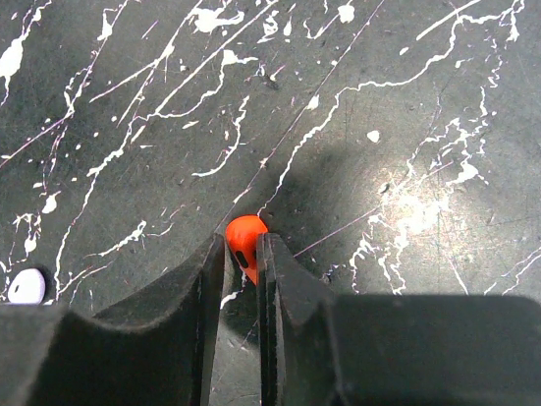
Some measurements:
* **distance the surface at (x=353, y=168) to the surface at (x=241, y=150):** 0.05 m.
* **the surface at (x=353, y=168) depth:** 0.15 m.
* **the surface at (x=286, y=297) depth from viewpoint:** 0.08 m.
